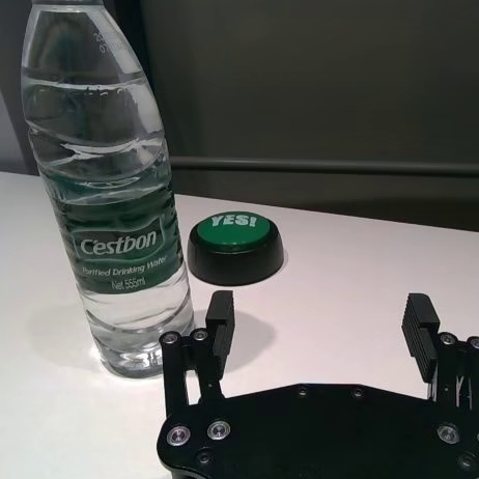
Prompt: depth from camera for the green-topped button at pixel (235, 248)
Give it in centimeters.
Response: I'd say 33.7 cm.

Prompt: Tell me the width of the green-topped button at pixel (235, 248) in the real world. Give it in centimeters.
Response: Roughly 8.3 cm.

